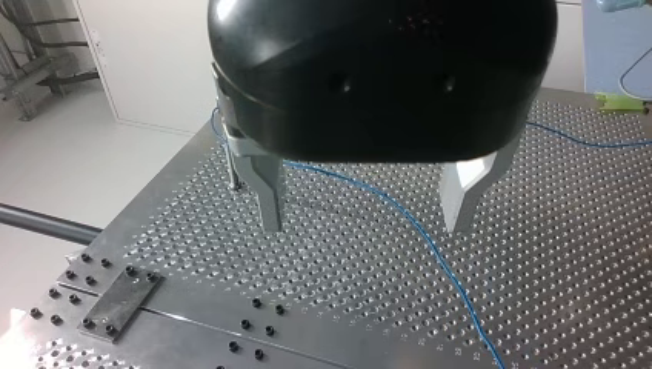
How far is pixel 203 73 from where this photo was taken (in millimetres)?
1740

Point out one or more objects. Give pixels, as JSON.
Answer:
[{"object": "thin upright post", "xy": [231, 163]}, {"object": "blue cable", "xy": [431, 243]}]

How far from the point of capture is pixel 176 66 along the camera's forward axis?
1763 mm

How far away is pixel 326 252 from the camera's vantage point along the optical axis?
0.622 m

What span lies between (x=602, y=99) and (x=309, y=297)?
0.731 meters

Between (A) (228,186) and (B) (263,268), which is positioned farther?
(A) (228,186)

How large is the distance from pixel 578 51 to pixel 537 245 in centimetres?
87.3

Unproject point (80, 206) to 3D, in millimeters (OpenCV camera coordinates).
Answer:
(-858, 26, 1607)

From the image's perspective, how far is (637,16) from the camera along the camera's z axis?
0.995m

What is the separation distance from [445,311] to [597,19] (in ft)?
2.856

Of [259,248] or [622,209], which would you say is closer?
[259,248]

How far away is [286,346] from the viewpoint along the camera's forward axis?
51.9 centimetres

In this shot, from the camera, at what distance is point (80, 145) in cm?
190.0

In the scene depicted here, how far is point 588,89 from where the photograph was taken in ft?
3.273

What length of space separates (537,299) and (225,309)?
376 millimetres

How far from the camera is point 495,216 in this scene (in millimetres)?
677

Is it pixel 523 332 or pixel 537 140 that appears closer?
pixel 523 332

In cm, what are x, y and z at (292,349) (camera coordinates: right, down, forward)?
(-4.2, 16.6, 51.6)
